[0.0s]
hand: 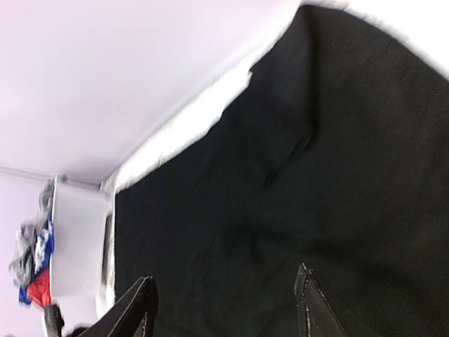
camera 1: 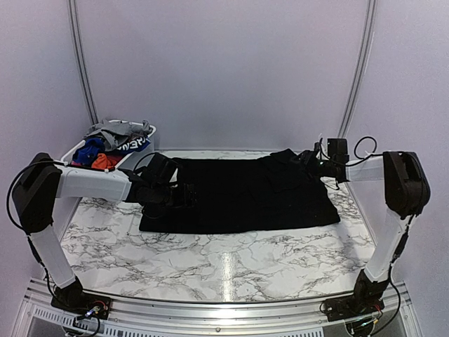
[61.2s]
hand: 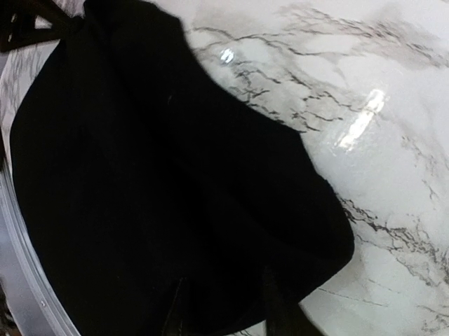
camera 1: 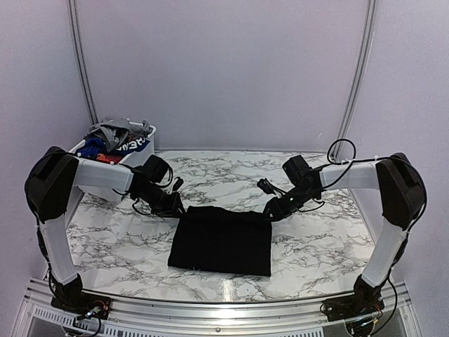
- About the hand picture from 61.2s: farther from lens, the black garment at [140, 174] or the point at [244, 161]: the black garment at [140, 174]
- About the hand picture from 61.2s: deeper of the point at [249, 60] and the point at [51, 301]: the point at [51, 301]
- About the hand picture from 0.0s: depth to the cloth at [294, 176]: 20.2 cm
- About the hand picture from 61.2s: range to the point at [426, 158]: 8.6 cm
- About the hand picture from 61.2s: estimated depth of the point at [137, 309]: 14.7 cm
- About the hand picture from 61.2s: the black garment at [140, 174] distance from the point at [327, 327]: 14.4 cm
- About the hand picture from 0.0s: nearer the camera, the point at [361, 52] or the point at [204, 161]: the point at [361, 52]
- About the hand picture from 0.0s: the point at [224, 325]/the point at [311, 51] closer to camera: the point at [311, 51]
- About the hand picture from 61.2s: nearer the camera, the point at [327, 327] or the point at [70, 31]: the point at [327, 327]
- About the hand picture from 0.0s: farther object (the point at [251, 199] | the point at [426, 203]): the point at [251, 199]
